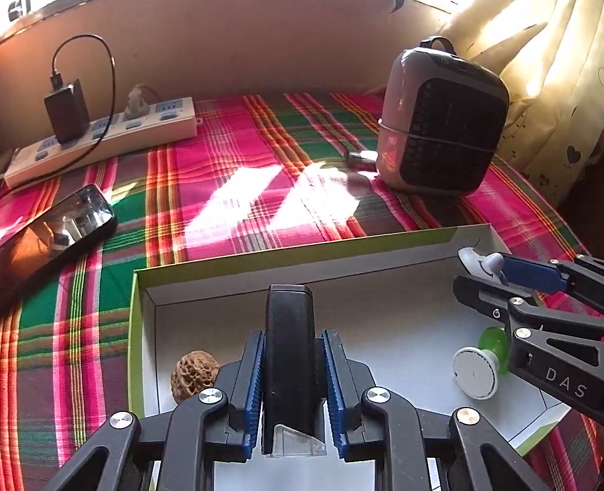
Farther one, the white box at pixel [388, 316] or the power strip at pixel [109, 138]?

the power strip

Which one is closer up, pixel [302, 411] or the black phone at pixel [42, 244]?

pixel [302, 411]

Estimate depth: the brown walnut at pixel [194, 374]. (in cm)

11.1 centimeters

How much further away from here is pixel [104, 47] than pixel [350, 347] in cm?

12.6 centimeters

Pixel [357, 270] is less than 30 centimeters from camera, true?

yes

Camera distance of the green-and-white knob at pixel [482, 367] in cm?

12.2 centimeters

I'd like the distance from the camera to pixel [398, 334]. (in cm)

16.3 centimeters

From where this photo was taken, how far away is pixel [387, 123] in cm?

21.9 centimeters

